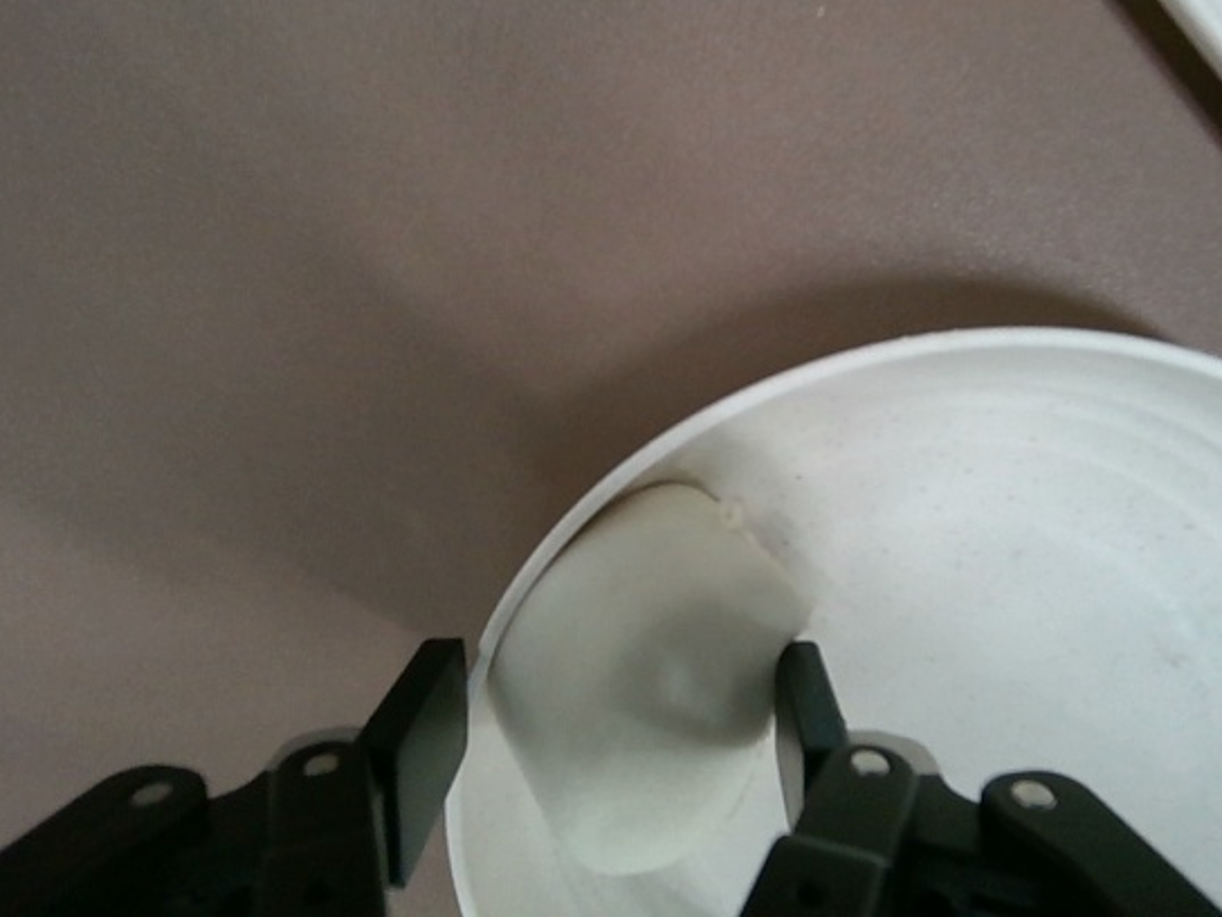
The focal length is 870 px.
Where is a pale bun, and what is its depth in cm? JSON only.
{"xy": [643, 673], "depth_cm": 14.0}
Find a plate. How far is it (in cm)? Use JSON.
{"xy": [1117, 580], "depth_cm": 16.6}
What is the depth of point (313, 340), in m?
0.163
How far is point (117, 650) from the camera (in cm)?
18.2
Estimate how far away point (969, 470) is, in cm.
16.1
